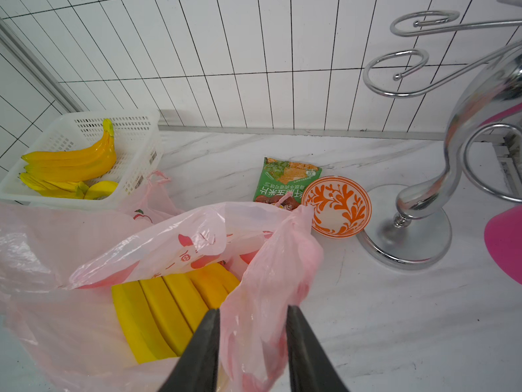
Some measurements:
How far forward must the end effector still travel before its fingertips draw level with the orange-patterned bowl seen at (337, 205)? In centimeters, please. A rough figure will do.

31 centimeters

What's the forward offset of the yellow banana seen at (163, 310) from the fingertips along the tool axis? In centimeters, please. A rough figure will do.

14 centimeters

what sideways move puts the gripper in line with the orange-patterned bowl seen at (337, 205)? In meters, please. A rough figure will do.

right 0.16 meters

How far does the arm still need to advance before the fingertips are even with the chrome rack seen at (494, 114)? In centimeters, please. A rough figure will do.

15 centimeters

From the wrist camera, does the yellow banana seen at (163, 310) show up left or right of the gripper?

left

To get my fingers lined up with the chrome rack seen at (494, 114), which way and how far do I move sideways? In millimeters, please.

right 216 millimeters

